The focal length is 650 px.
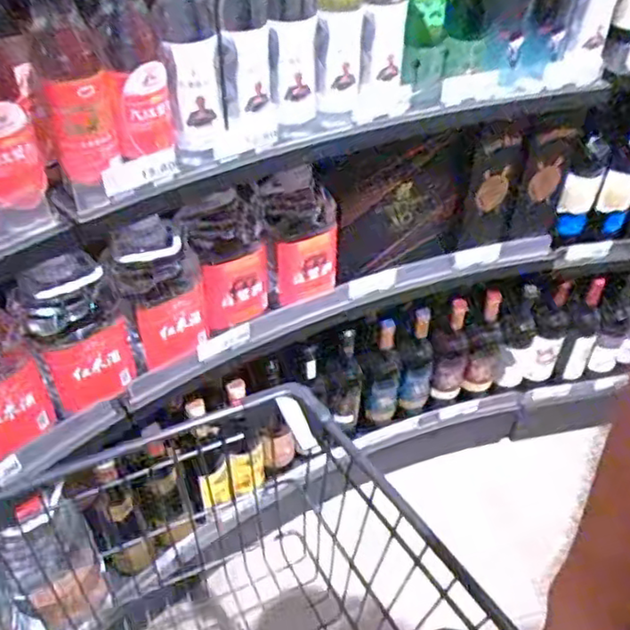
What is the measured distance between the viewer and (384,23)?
824 mm

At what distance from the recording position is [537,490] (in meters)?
1.43

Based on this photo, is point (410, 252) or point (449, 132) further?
point (410, 252)

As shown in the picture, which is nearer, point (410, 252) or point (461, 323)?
point (410, 252)

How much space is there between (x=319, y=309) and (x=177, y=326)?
0.25 m

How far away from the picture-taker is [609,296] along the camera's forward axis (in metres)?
1.27

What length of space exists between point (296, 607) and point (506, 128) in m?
0.73

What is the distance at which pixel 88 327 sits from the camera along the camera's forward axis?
2.679ft

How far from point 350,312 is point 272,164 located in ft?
1.10

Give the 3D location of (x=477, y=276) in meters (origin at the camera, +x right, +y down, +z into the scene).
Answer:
(0.290, -0.069, 1.156)

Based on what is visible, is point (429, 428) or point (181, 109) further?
point (429, 428)

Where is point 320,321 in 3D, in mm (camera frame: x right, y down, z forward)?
(10, 11, 1067)

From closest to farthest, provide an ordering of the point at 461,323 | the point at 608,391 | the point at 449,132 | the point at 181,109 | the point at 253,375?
the point at 181,109 < the point at 449,132 < the point at 253,375 < the point at 461,323 < the point at 608,391

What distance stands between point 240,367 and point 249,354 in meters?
0.03

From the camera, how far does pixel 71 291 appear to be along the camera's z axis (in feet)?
2.52

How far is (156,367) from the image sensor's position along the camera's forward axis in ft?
3.01

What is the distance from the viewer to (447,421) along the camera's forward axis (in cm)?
133.3

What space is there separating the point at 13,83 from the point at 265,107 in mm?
281

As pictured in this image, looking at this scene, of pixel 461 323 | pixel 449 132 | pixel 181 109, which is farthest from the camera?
pixel 461 323

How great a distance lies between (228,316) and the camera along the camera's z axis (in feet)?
3.21

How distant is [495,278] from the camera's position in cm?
117.8

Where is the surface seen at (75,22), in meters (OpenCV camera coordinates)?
(-0.239, -0.292, 0.646)

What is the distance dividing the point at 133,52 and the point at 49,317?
1.043ft
